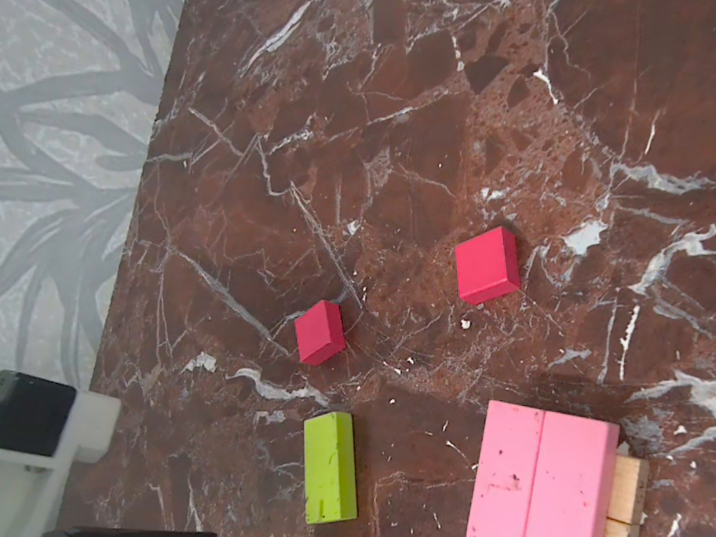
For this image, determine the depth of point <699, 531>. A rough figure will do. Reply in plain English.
Approximately 181 mm.
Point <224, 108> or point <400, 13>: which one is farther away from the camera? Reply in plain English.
Point <224, 108> is farther.
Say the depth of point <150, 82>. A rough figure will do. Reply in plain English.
Depth: 767 mm.
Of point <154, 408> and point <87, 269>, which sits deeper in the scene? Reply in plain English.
I think point <87, 269>.
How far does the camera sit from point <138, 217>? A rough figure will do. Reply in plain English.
Depth: 651 mm.
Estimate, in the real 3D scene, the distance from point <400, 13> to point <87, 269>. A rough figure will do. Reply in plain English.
~498 mm
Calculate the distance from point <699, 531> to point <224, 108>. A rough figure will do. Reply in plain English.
The distance is about 524 mm.
